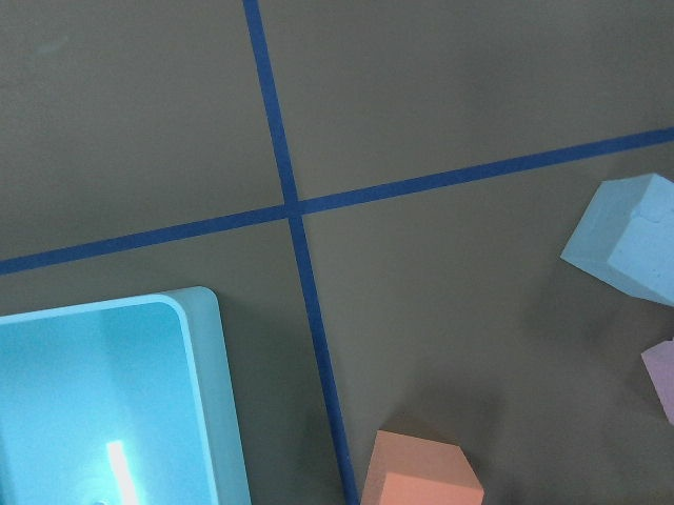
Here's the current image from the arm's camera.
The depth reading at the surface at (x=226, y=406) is 32.0 centimetres.
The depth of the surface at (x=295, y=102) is 33.9 centimetres.
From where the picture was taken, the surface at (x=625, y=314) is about 34.9 centimetres away.
